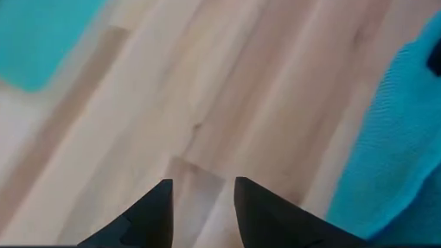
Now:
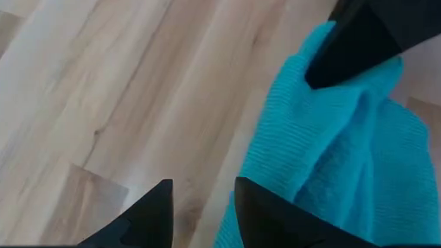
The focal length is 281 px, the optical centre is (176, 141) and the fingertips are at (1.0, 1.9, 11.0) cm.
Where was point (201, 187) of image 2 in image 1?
[299, 181]
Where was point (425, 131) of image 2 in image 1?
out of view
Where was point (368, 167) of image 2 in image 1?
out of view
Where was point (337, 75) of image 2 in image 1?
out of view
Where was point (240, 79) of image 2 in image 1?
[342, 75]
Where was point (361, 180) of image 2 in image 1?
out of view
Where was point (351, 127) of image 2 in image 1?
out of view
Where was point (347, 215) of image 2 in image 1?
out of view
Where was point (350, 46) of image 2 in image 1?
out of view
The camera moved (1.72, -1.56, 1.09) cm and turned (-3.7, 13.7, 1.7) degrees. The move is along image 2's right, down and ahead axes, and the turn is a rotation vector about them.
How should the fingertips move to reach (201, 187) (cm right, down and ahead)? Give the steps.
Match in image 1: (299, 181)
Lens distortion: small
Without the rotation = (299, 181) rotated by (3.7, -13.7, -1.7) degrees = (225, 158)
Parallax in y = 158 - 187 = -29 px
Pixels from centre = 158 - 141 = 17 px
Depth = (focal length · move down - pixels from centre · move ahead) / parallax = (281 · (-1.56) - 17 · 1.09) / (-29) = (-438.36 - 18.53) / (-29) = -456.89 / (-29) = 15.8 cm
Right of the camera = (x - centre x) · depth / focal length = (201 - 176) · 15.8 / 281 = 1.4 cm
Down from the camera = (y - centre y) · depth / focal length = (187 - 141) · 15.8 / 281 = 2.6 cm
From the fingertips = (right, down, depth) - fingertips = (1.4, 2.6, 15.8) - (1.0, 1.9, 11.0) = (0.4, 0.7, 4.8) cm
Between the fingers? no
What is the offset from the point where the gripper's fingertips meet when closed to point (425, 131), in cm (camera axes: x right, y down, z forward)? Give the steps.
Match in image 1: out of view, so can't triangulate
Depth by eye ≈ 14.7 cm
Right of the camera ≈ 13.2 cm
Down from the camera ≈ -0.5 cm
From the fingertips = (right, down, depth) - fingertips = (13.2, -0.5, 14.7) - (1.0, 1.9, 11.0) = (12.2, -2.4, 3.7) cm
Between the fingers? no
